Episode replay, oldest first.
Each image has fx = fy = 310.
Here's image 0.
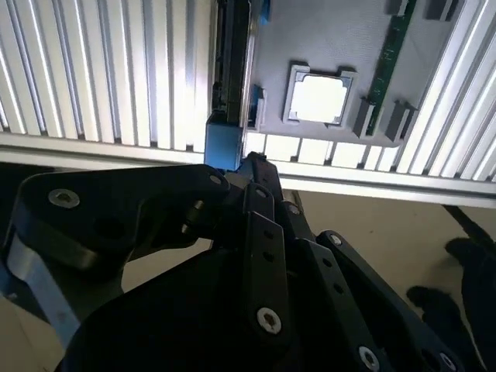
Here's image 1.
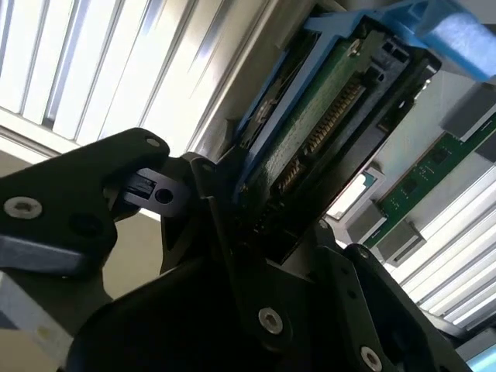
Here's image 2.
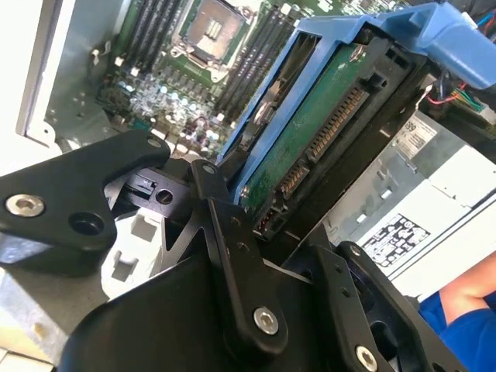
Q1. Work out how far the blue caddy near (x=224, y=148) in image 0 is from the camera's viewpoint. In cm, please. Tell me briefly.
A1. Looks like 17.2 centimetres.

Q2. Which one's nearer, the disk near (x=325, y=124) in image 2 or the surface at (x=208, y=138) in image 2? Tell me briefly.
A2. Should be the disk near (x=325, y=124) in image 2.

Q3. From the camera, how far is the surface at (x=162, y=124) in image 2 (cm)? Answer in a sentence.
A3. The camera is 41.1 centimetres from the surface at (x=162, y=124) in image 2.

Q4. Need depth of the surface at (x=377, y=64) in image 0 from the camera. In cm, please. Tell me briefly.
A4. Depth: 29.2 centimetres.

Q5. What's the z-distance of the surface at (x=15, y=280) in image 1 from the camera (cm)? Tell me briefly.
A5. Depth: 5.5 centimetres.

